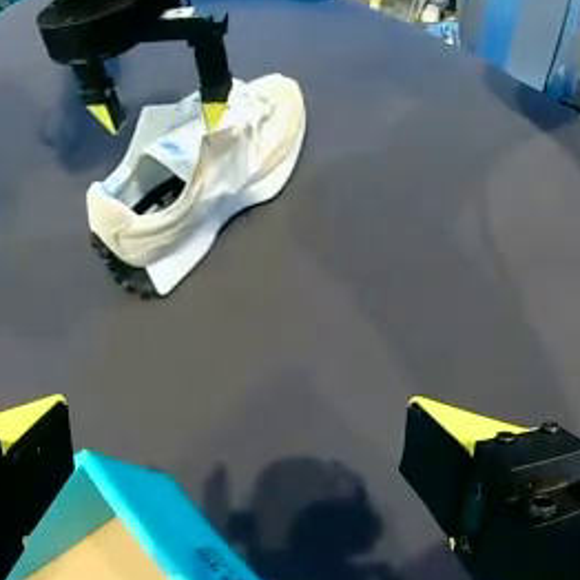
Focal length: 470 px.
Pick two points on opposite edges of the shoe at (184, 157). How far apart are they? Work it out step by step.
True span ≈ 13.4 cm
Edge pixels: (142, 111), (235, 212)
Span in pixels = √((235 − 142)² + (212 − 111)²) = 137 px
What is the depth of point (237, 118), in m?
0.431
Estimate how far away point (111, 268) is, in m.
0.472
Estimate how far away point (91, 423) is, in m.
0.386
